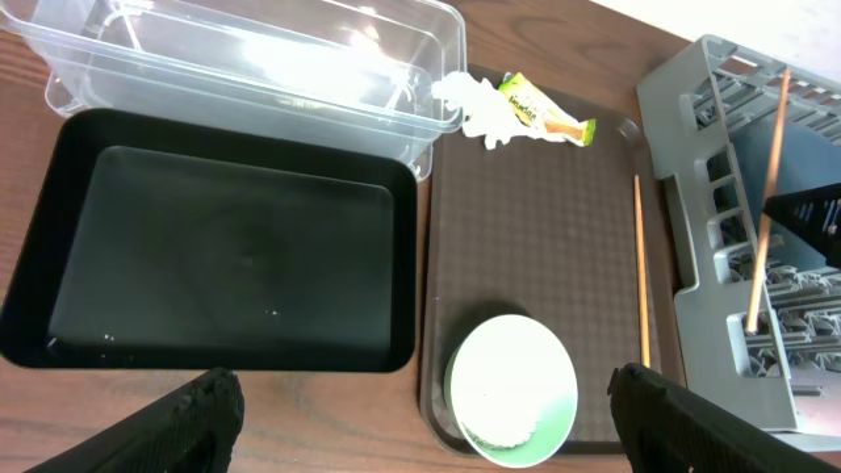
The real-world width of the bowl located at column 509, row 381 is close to 11 cm.
